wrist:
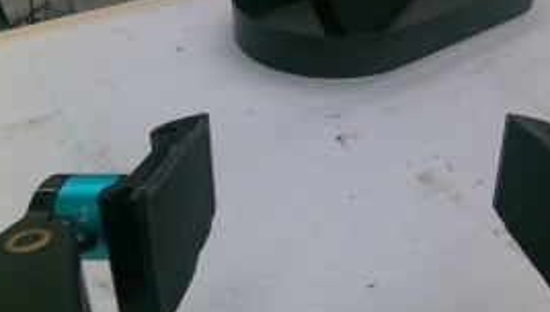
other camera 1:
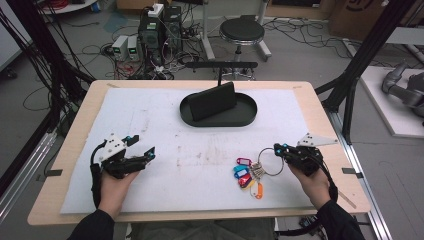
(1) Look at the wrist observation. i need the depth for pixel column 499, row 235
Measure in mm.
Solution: 186 millimeters
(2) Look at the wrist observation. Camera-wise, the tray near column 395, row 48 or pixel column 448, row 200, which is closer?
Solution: pixel column 448, row 200
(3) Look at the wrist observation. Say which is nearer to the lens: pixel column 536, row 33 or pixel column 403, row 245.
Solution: pixel column 403, row 245
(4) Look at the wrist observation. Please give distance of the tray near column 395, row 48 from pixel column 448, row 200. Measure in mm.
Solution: 121 millimeters
